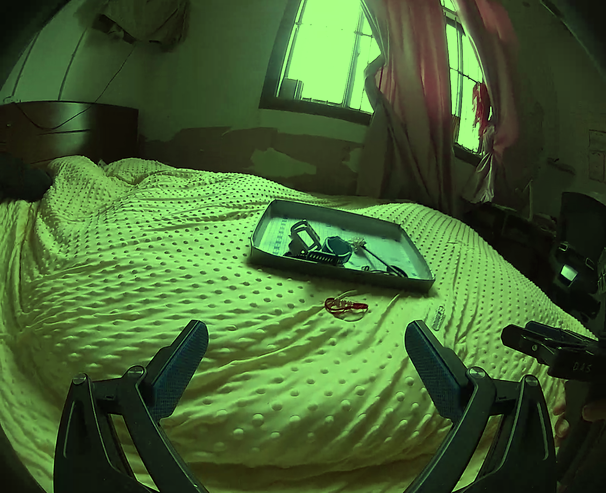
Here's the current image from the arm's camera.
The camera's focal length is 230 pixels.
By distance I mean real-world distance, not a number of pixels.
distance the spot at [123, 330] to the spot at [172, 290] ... 8 centimetres
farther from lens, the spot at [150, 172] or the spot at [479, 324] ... the spot at [150, 172]
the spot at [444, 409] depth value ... 6 centimetres
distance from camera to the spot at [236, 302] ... 27 centimetres
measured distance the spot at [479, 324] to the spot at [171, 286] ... 47 centimetres
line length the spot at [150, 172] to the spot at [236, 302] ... 72 centimetres
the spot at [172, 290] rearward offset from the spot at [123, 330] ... 7 centimetres
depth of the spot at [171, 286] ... 25 centimetres
